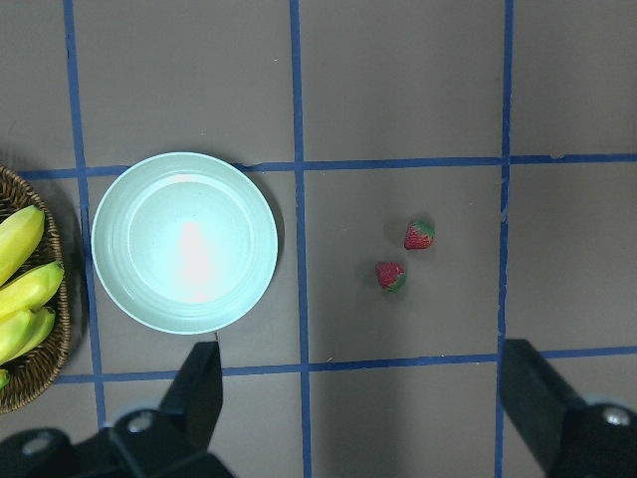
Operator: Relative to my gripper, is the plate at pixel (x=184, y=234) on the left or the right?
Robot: left
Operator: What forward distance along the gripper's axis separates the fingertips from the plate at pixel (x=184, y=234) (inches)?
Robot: about 13.9 in
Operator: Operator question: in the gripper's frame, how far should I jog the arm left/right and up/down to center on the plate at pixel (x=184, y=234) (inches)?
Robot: left: 6.9 in and down: 1.3 in
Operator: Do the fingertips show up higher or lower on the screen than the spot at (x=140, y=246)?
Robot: lower
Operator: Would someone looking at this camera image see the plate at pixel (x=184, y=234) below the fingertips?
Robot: no
